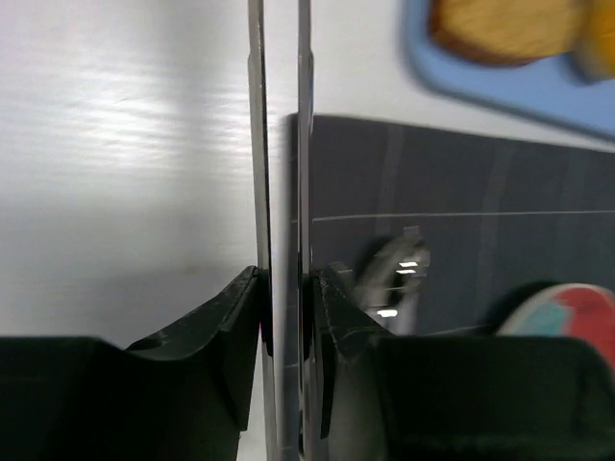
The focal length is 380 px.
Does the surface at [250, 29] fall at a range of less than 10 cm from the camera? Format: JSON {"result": false}
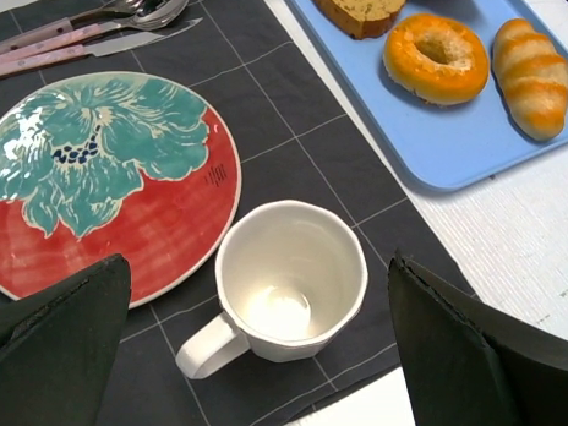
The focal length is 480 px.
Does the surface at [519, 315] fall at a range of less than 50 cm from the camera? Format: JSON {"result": true}
